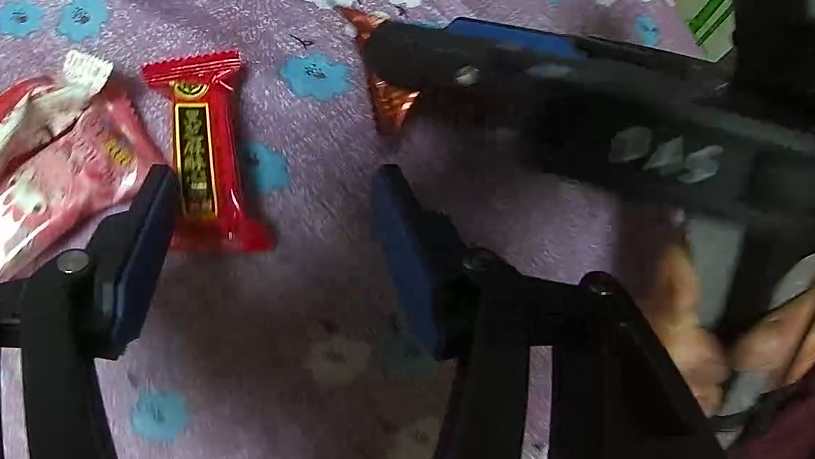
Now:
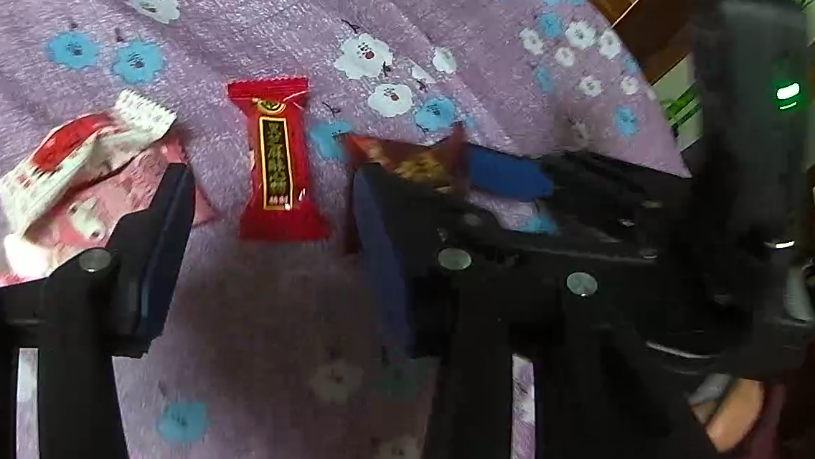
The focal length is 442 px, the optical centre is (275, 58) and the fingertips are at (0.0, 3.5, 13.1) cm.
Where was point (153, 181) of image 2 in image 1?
[96, 143]
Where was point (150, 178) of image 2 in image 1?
[91, 138]
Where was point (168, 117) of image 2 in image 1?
[107, 67]
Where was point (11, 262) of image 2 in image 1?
out of view
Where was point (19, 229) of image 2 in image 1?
out of view
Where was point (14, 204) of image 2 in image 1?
out of view
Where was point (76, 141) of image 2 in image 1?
[9, 107]
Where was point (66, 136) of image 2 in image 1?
[2, 104]
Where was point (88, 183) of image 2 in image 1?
[29, 153]
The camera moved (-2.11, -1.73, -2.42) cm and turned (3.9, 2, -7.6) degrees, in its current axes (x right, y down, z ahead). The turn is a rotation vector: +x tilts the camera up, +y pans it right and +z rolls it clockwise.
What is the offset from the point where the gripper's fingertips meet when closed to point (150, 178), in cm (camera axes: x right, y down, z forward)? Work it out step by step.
Match in image 1: (91, 138)
Lens distortion: small
With the camera's turn undone = (91, 138) rotated by (-3.9, -2, 7.6) degrees = (59, 144)
Disparity in x = 59 - 150 = -91 px
Pixels from centre = 59 - 275 = -216 px
Depth = (focal length * move right - pixels from centre * move ahead) / disparity = (442 * (-2.11) - (-216) * (-2.42)) / (-91) = (-932.62 - 522.72) / (-91) = -1455.34 / (-91) = 16.0 cm
Right of the camera: about -4.8 cm
Down from the camera: about 4.6 cm
From the fingertips = (right, down, depth) - fingertips = (-4.8, 4.6, 16.0) - (0.0, 3.5, 13.1) = (-4.8, 1.1, 2.9) cm
Is that point where the fingertips would close? no
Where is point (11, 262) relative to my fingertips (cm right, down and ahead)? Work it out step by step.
Match in image 1: out of view, so can't triangulate
Depth: about 12.3 cm
Right of the camera: about -9.3 cm
Down from the camera: about 7.2 cm
From the fingertips = (right, down, depth) - fingertips = (-9.3, 7.2, 12.3) - (0.0, 3.5, 13.1) = (-9.3, 3.7, -0.8) cm
Is that point where the fingertips would close? no
